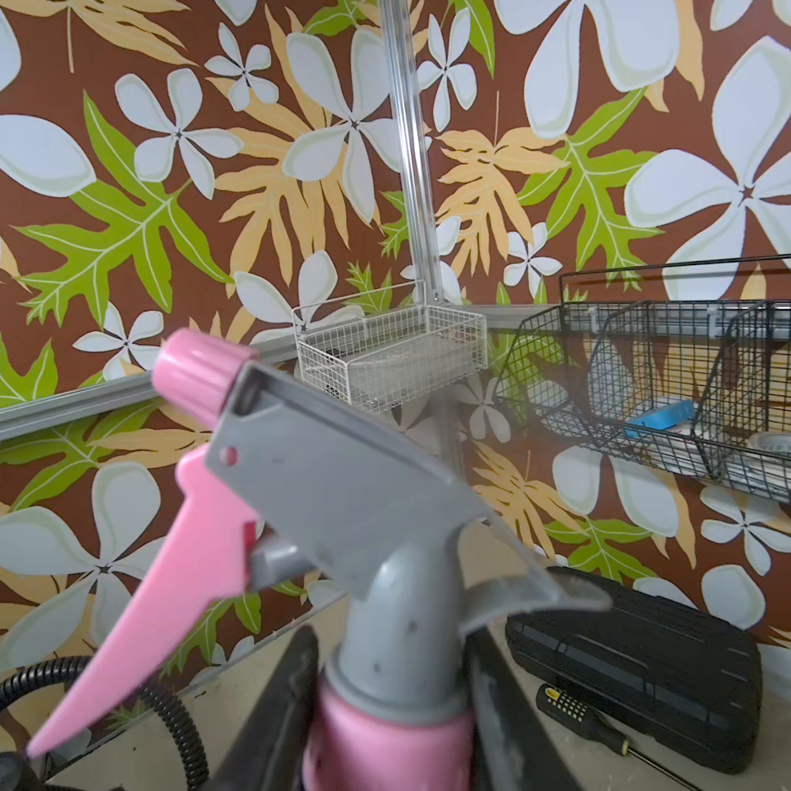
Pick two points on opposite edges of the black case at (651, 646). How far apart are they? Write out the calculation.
Actual size ≈ 14.5 cm
Edges: (614, 717), (675, 602)
Size in the image = √((675 − 614)² + (717 − 602)²) = 130 px
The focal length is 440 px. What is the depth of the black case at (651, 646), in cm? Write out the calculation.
Distance = focal length × actual size ÷ size in the image = 440 × 14.5 ÷ 130 = 49.1 cm
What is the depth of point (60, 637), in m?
0.57
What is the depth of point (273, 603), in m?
0.74
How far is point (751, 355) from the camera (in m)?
0.45
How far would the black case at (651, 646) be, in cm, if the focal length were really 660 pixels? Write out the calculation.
Distance = focal length × actual size ÷ size in the image = 660 × 14.5 ÷ 130 = 73.6 cm
